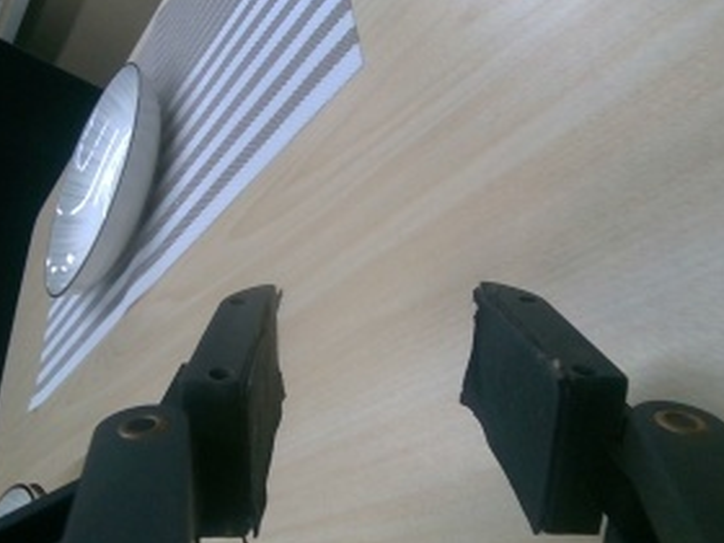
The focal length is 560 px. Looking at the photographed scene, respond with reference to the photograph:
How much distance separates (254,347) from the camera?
8.2 centimetres

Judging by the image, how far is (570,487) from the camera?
0.070 m

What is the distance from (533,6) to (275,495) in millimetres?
180

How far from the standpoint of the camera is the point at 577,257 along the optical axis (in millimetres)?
137

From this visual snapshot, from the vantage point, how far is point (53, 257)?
17.32 inches

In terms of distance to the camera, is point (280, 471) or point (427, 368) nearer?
point (427, 368)

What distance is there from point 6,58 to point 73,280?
46.62 inches

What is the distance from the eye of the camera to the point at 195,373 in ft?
0.243

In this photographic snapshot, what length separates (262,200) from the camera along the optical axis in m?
0.262

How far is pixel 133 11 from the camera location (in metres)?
1.752

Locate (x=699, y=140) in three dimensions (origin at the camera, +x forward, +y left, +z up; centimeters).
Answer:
(12.4, -7.1, 2.8)

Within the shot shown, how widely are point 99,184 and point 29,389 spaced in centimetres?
22.1

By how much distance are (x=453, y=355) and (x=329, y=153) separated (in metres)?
0.109

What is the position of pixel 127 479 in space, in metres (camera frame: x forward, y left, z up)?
(0.059, 0.025, -0.023)

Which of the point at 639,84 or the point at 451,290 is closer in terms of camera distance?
the point at 639,84

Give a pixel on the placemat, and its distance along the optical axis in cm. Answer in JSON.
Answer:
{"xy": [254, 65], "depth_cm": 30.9}

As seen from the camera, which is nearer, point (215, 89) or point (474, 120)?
point (474, 120)

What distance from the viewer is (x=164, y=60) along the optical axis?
0.454 m
